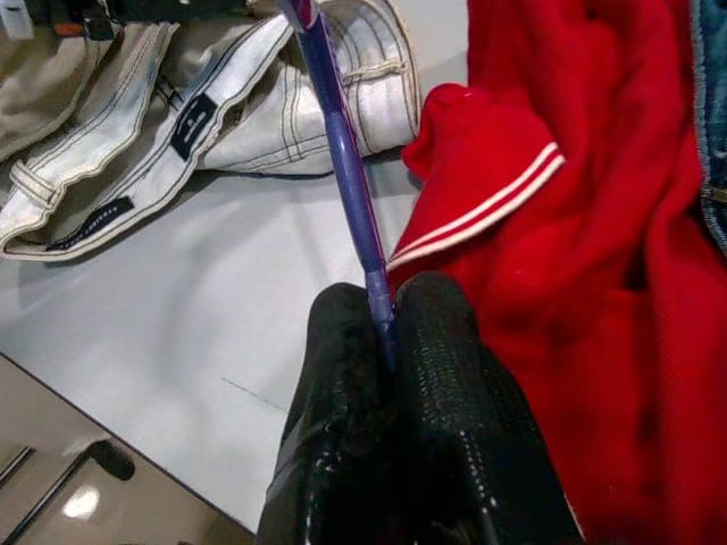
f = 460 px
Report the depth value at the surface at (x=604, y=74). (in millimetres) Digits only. 173
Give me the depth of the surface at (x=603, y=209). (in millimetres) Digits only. 145
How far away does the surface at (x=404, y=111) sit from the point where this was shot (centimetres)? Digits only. 22.4
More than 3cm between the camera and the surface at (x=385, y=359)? Yes
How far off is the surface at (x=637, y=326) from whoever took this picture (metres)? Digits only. 0.127
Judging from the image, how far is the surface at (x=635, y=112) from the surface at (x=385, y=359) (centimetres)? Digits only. 14.2
